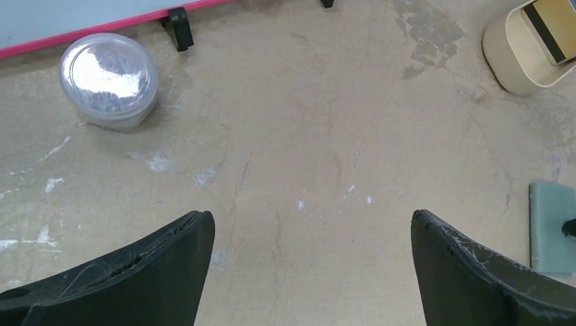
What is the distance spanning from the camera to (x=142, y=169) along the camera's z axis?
327 millimetres

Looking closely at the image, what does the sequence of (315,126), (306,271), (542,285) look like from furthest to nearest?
(315,126) → (306,271) → (542,285)

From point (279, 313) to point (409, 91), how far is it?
0.259m

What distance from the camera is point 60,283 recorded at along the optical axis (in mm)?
83

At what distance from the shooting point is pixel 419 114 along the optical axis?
0.419 meters

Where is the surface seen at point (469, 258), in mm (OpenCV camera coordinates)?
(44, 23, 92)

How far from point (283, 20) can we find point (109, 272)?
0.339 meters

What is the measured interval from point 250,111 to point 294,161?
6.0cm

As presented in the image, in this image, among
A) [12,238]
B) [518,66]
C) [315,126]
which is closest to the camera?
[12,238]

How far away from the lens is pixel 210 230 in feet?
0.487

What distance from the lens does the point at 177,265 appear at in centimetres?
11.6

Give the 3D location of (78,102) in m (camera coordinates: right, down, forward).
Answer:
(-0.134, -0.039, 0.271)

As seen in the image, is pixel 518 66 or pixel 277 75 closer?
pixel 277 75

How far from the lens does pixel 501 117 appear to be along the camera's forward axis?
456 mm

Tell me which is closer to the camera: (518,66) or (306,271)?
(306,271)

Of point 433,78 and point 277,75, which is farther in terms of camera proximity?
point 433,78

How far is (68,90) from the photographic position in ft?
0.885

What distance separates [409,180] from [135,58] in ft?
0.901

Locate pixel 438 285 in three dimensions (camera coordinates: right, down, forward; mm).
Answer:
(43, 35, 108)

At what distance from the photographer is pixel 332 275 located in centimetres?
36.2

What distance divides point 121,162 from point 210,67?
108mm

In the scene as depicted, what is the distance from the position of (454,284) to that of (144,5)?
1.005 feet

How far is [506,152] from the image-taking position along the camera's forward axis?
0.450 m
